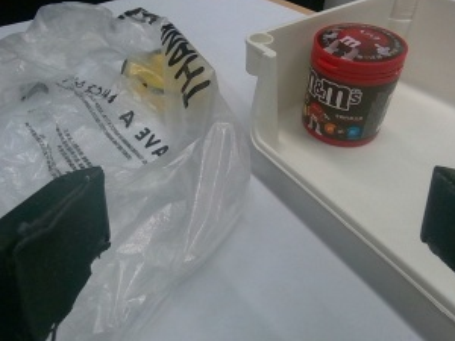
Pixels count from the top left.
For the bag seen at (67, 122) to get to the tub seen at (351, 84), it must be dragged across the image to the right.
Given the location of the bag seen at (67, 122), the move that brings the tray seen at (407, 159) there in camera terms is 0.270 meters left, 0.031 meters up and 0.017 meters forward.
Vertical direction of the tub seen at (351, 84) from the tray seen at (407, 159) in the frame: up
